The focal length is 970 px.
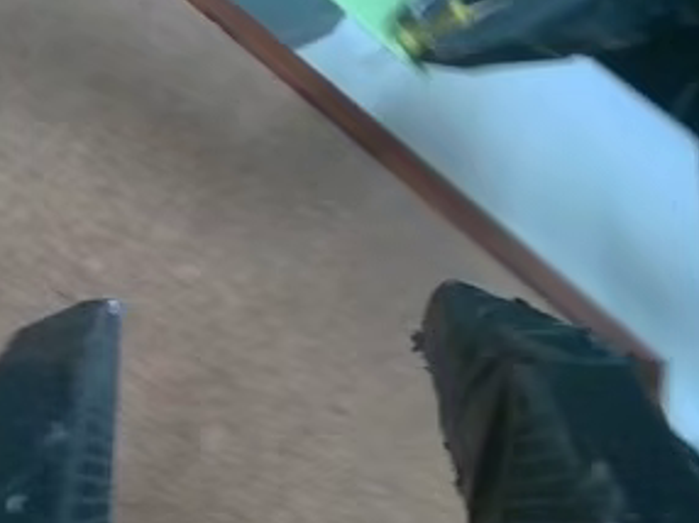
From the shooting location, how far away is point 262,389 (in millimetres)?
184

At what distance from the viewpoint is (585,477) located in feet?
0.236

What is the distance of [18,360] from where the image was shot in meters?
0.095

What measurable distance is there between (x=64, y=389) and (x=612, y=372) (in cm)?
4.7

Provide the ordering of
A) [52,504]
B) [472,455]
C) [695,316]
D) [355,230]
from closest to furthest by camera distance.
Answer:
1. [52,504]
2. [472,455]
3. [355,230]
4. [695,316]

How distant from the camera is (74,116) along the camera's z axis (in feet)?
0.688

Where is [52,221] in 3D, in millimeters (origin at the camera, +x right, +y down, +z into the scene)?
(-58, -8, 180)

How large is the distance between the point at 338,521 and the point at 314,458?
0.043 feet

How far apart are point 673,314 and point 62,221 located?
0.812ft

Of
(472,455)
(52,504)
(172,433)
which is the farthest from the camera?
(172,433)

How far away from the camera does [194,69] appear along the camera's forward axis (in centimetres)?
26.2

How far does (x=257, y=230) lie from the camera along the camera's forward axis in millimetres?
222

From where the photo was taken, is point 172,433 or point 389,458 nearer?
point 172,433

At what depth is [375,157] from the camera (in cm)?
29.3

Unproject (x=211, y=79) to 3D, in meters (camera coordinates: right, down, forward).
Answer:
(-0.039, -0.051, 0.264)

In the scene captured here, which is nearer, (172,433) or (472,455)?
(472,455)

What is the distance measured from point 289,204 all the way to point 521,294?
83mm

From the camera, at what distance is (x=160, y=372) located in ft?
0.554

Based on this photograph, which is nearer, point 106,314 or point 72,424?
point 72,424

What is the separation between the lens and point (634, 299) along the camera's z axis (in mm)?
345

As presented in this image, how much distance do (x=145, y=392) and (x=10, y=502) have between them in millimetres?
98

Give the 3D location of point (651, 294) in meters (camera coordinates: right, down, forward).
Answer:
(0.106, 0.012, 0.360)

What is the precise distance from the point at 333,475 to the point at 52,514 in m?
0.116
